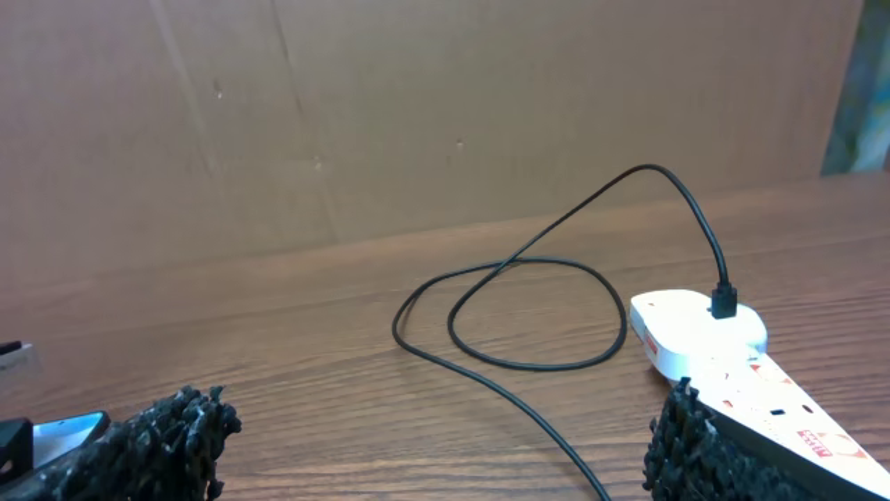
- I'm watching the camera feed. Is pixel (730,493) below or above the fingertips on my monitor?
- Below
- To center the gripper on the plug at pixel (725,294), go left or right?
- Right
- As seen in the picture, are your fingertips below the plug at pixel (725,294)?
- Yes
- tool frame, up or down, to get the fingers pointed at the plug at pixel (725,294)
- Down
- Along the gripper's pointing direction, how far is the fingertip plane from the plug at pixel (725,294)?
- 0.176 m
